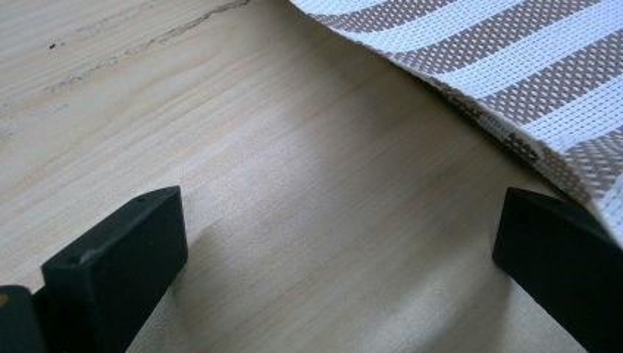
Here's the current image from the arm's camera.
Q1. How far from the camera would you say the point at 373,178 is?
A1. Its depth is about 0.108 metres.

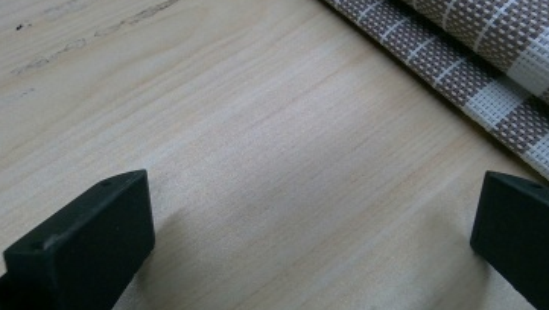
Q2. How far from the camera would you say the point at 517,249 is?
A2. Its depth is about 0.069 metres.

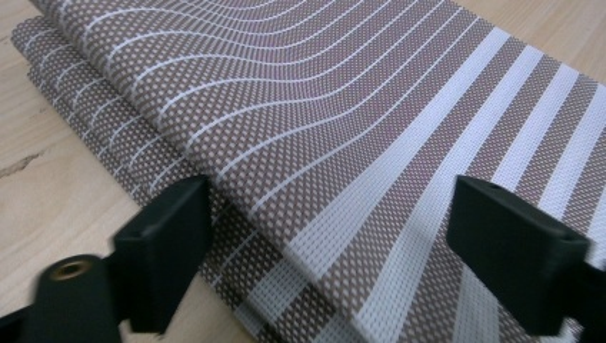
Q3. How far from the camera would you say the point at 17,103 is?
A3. Its depth is about 0.151 metres.

